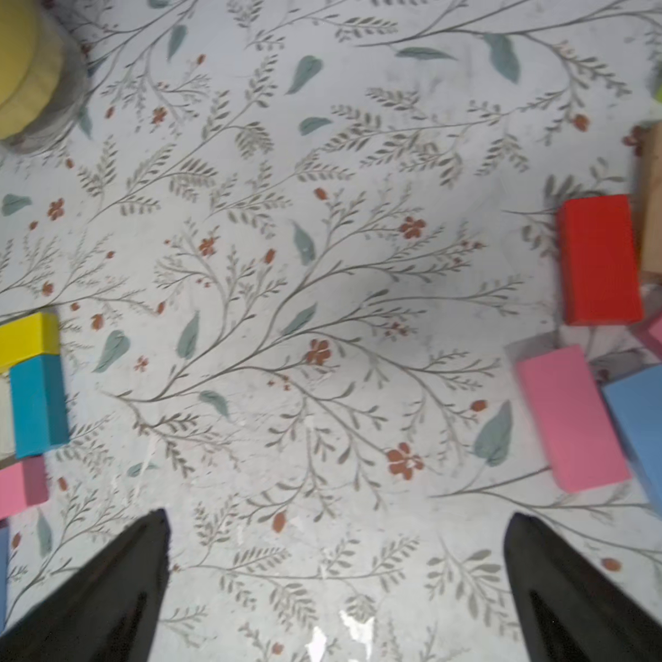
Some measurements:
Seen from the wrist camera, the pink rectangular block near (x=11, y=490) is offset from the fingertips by 220 millimetres to the left.
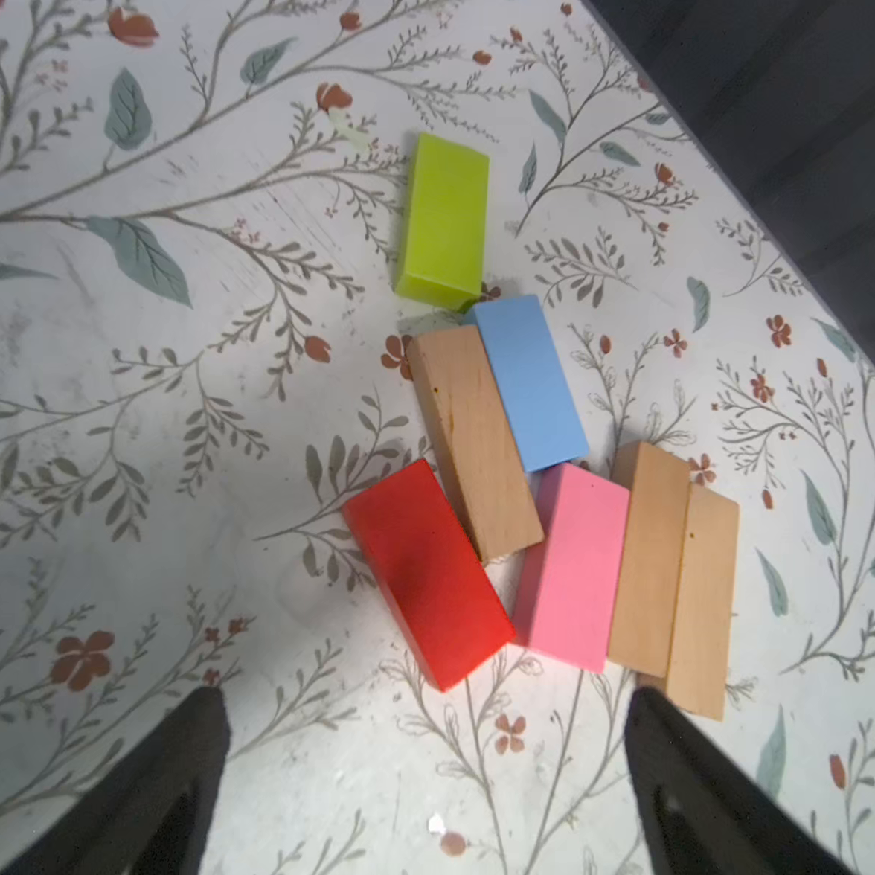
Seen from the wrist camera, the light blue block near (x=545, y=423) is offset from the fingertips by 44 millimetres to the right.
